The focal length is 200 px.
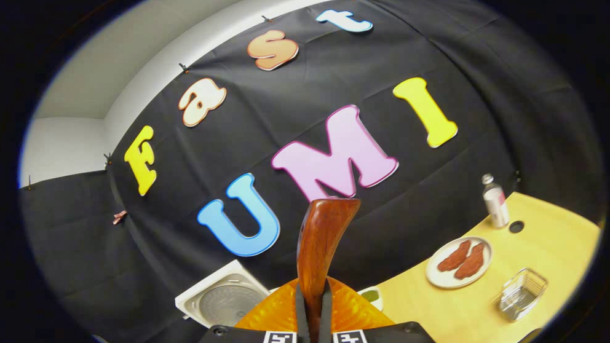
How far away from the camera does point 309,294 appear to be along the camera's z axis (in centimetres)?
9.9

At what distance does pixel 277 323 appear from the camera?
69mm

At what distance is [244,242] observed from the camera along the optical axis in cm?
71.0

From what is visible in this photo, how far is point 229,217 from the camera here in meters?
0.721

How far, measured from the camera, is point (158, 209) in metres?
0.698

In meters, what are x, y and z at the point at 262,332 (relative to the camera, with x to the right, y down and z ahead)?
(-0.019, 0.077, 0.055)

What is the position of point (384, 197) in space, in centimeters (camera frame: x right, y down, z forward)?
(27.1, 9.5, 63.6)

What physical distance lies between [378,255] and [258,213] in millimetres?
484

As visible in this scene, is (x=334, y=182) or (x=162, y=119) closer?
(x=334, y=182)

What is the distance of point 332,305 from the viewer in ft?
0.282

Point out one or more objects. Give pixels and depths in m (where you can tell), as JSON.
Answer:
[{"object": "wire chopstick holder", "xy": [522, 294]}, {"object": "small bottle", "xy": [495, 200]}, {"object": "cooker lid", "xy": [221, 300], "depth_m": 0.352}, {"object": "spoon handle", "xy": [323, 241], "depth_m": 0.103}]

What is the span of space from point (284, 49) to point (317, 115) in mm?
412

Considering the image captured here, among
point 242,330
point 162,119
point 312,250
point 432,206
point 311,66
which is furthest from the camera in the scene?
point 162,119

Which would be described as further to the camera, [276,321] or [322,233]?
[322,233]

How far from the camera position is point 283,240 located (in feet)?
2.271

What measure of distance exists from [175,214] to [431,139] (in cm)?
108.7

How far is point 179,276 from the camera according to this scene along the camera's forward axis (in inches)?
25.44

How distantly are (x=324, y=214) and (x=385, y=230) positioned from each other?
2.073ft
